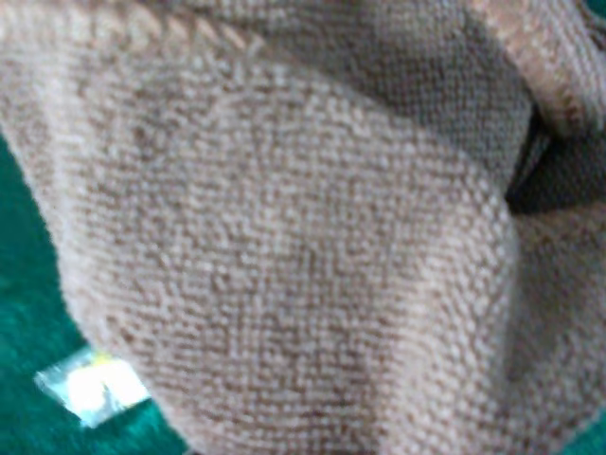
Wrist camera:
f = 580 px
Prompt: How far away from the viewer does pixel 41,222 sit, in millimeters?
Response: 366 millimeters

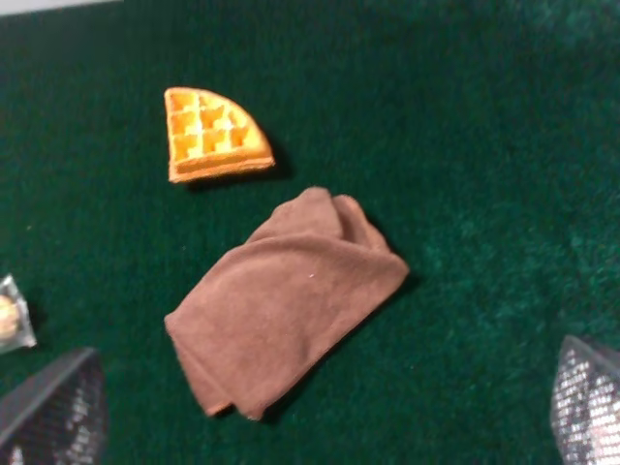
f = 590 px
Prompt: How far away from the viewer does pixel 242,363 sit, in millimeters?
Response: 403 millimeters

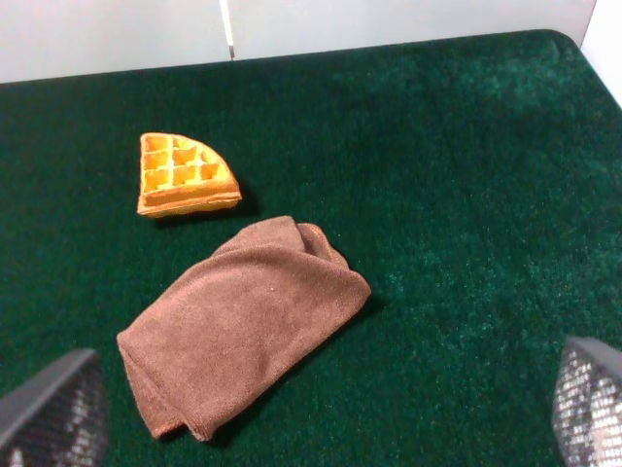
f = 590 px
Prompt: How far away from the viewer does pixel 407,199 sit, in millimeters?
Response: 515 millimeters

